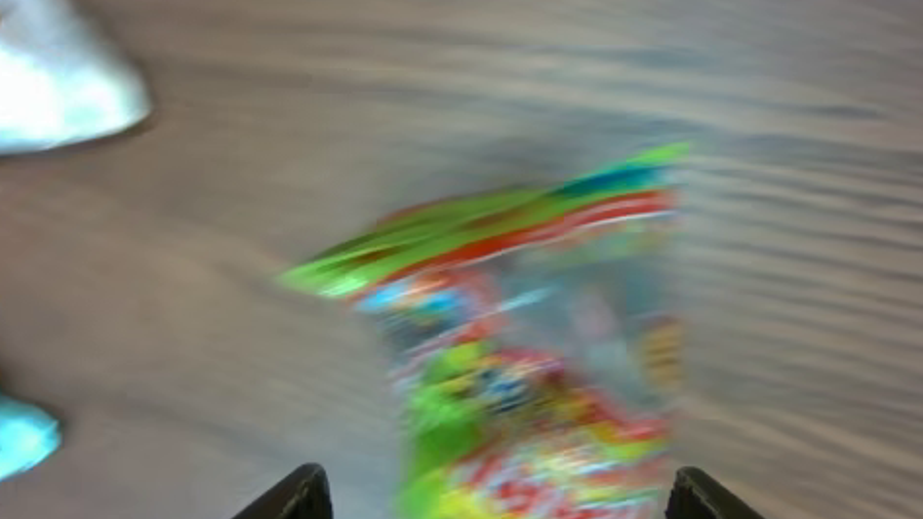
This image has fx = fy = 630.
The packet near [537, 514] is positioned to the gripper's right.
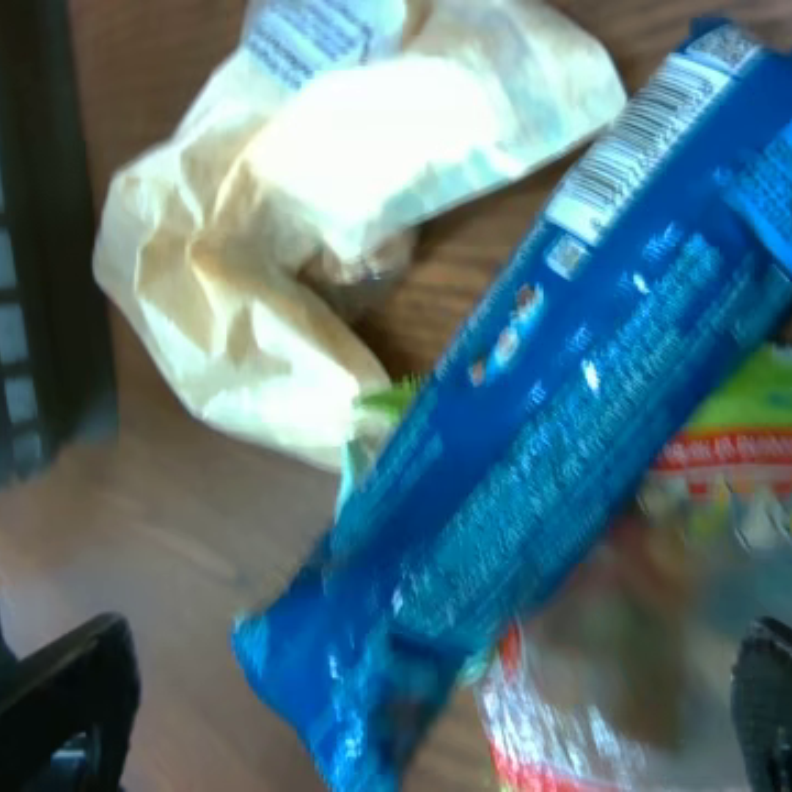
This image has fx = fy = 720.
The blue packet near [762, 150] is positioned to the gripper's right.
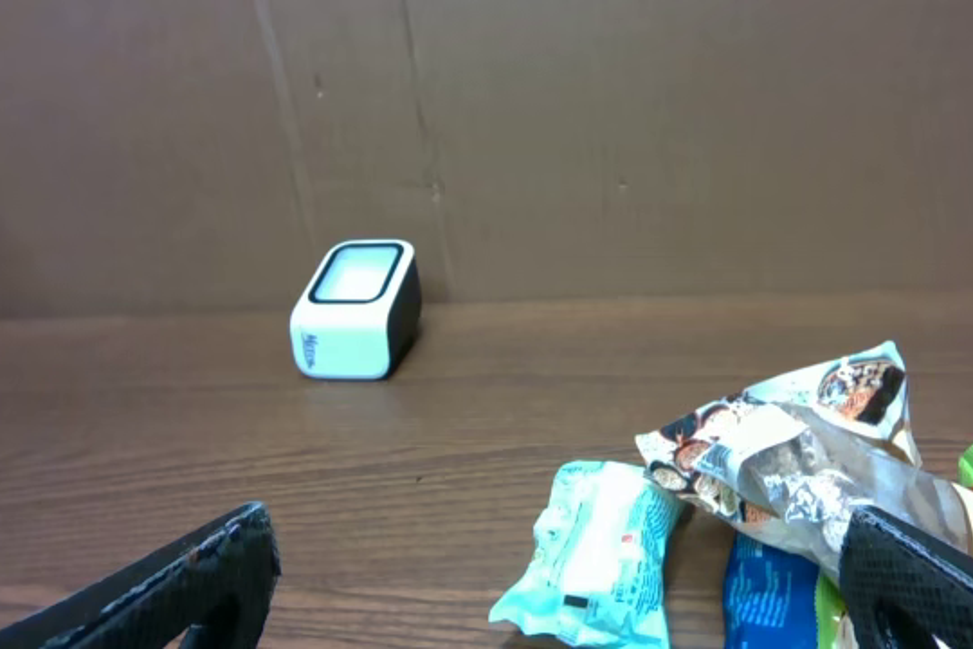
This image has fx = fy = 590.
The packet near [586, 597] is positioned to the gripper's right.
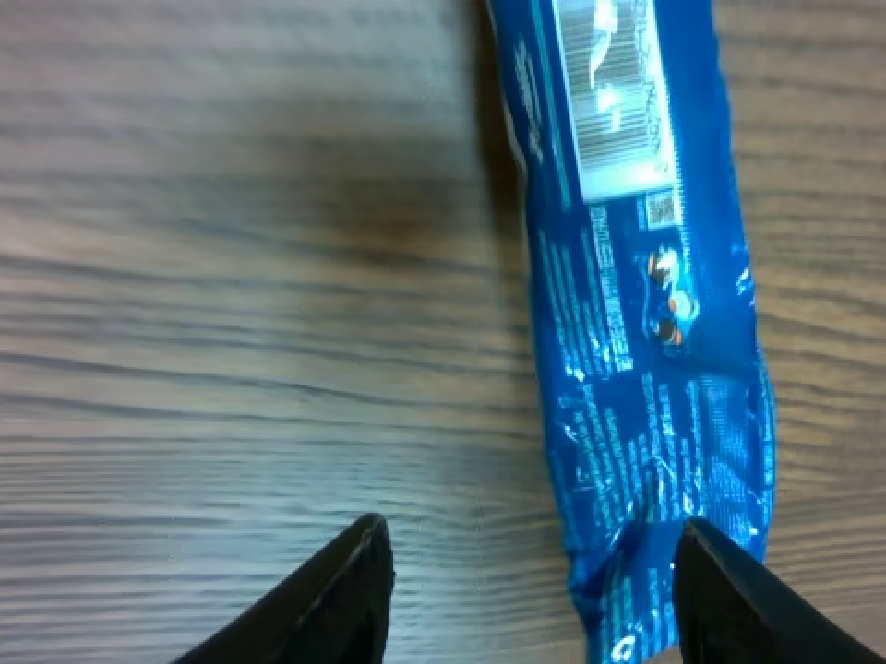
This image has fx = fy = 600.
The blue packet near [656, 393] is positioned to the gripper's right.
